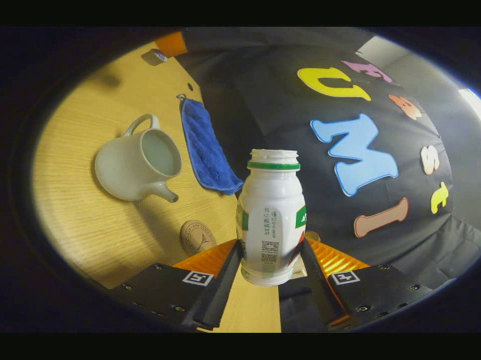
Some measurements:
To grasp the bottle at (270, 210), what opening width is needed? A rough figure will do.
around 5 cm
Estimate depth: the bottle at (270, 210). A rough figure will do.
around 11 cm
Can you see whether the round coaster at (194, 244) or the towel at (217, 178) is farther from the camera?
the towel
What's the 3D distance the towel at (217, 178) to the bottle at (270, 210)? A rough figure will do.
around 31 cm
